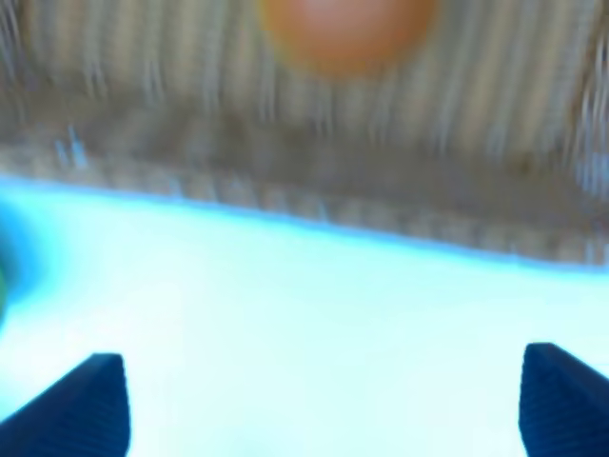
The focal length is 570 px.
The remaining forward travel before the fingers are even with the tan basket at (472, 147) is 144 millimeters.
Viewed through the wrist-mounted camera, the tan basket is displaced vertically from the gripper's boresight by 14 millimeters up.
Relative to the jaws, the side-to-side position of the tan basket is 68 millimeters right.
